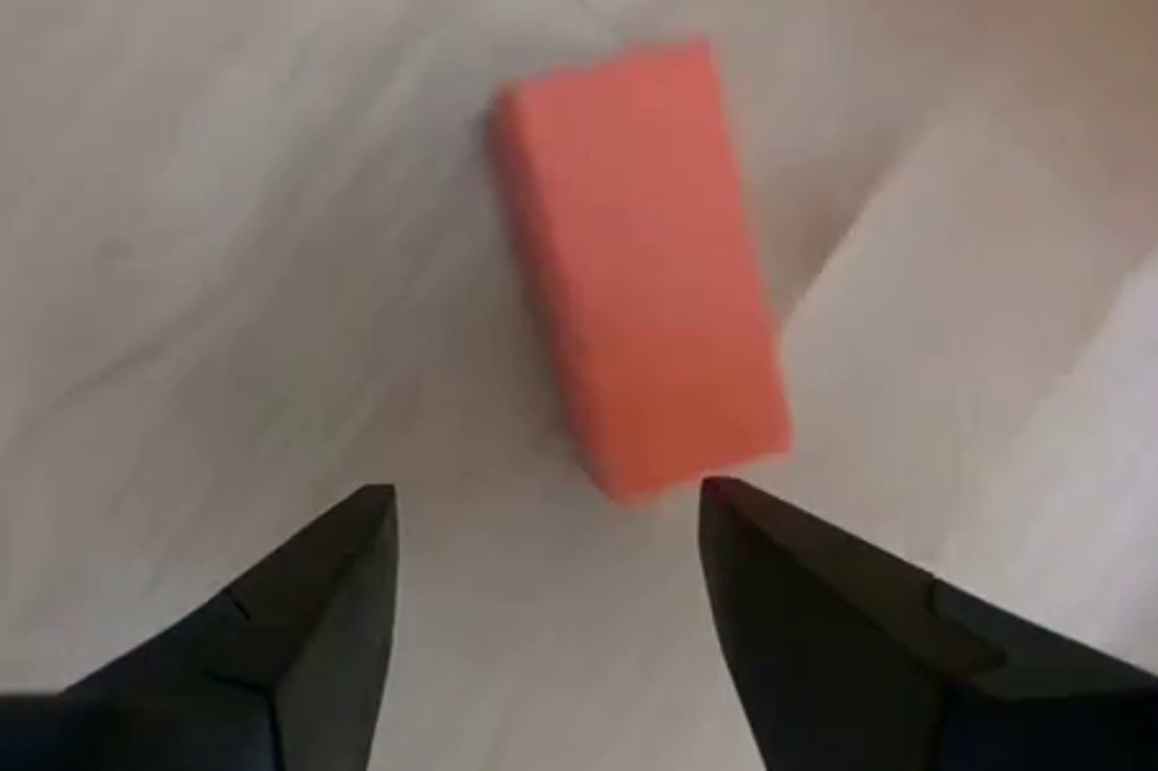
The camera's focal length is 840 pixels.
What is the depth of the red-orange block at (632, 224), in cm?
11.4
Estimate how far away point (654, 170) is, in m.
0.110
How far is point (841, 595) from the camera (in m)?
0.072
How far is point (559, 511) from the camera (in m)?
0.131
